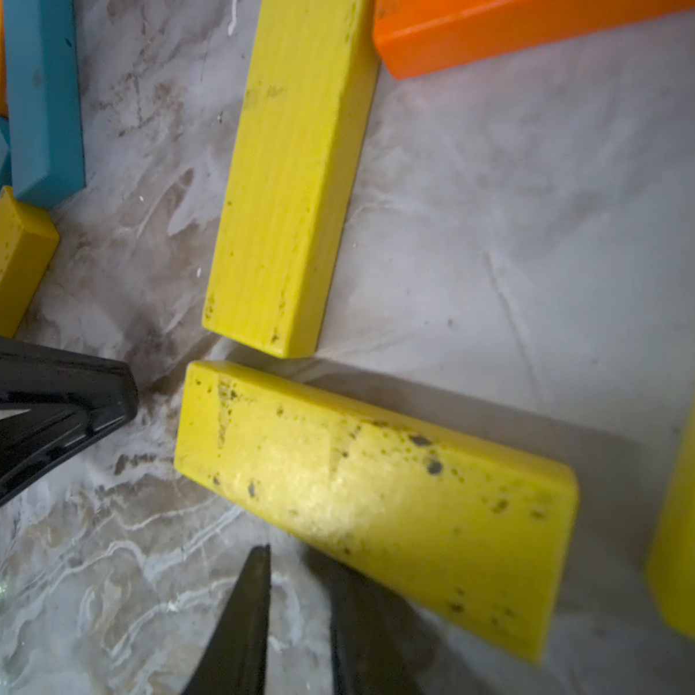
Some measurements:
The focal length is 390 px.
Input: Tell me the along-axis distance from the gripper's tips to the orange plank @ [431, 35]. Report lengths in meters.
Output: Looks like 0.029 m.
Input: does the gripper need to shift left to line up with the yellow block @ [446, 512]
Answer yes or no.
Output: No
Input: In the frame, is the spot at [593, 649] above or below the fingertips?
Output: In the frame, the spot at [593, 649] is below the fingertips.
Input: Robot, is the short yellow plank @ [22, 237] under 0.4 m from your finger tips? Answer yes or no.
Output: Yes
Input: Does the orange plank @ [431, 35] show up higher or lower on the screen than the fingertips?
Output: The orange plank @ [431, 35] is higher in the picture.
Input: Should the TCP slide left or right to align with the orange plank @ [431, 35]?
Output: Right, as far as I can tell.
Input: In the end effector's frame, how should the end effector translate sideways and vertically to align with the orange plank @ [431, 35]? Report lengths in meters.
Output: The gripper should go 0.024 m right and 0.104 m up.
